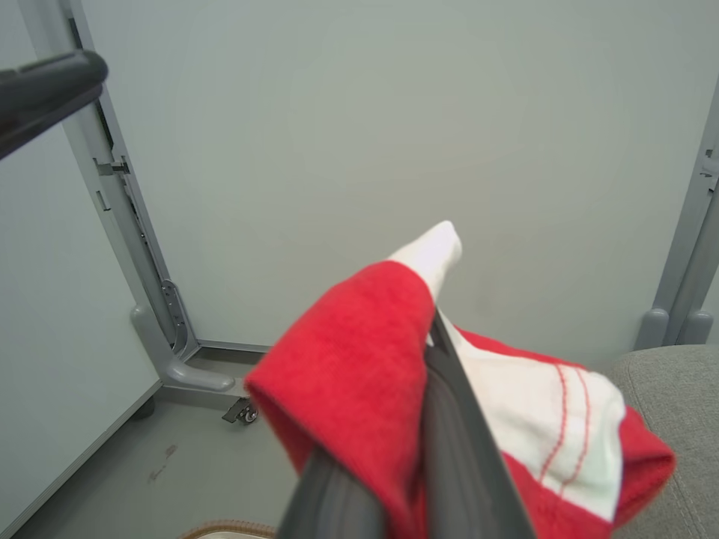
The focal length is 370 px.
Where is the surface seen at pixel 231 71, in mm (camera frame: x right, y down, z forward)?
(-202, -314, 593)

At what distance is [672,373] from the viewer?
12.57 inches

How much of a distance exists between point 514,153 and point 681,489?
1.477ft

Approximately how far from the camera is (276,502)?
60.7cm

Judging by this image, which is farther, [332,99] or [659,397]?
[332,99]

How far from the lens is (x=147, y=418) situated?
2.649 ft

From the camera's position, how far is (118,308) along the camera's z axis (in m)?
0.691

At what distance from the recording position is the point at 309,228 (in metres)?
0.691

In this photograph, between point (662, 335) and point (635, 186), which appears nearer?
point (635, 186)

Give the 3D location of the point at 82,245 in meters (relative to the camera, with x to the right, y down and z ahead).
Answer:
(-0.446, -0.039, 0.624)

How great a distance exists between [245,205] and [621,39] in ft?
2.101

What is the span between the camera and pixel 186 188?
722 millimetres

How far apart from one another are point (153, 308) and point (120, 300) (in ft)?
0.403

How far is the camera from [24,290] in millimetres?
546

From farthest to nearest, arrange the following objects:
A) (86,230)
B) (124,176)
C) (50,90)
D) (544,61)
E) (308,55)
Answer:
(124,176) > (86,230) > (308,55) > (544,61) > (50,90)

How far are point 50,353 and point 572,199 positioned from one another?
83.4cm

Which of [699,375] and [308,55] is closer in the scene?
[699,375]

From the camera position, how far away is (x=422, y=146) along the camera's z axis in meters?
0.569

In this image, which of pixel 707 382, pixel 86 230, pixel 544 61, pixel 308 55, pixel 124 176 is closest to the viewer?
pixel 707 382

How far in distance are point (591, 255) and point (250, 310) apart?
2.211ft

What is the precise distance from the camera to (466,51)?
0.494m

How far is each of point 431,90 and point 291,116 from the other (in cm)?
22.7

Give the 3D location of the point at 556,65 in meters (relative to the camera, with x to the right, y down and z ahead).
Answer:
(0.268, -0.279, 0.471)
